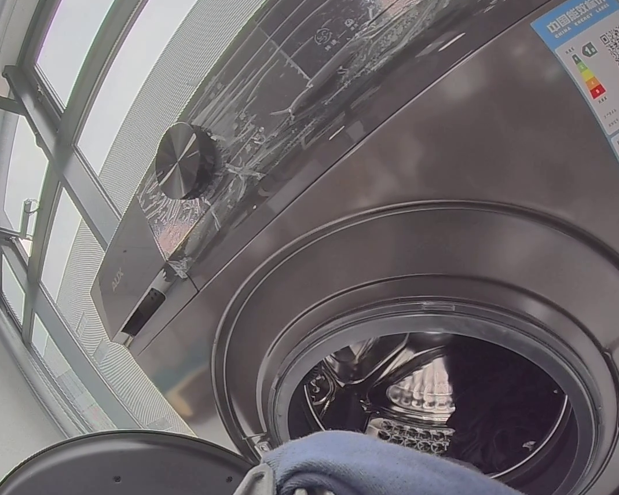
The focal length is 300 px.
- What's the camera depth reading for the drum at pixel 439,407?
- 19.4 inches
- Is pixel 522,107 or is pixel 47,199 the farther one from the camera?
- Pixel 47,199
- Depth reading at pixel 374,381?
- 22.3 inches
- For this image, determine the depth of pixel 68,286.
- 71.1 inches
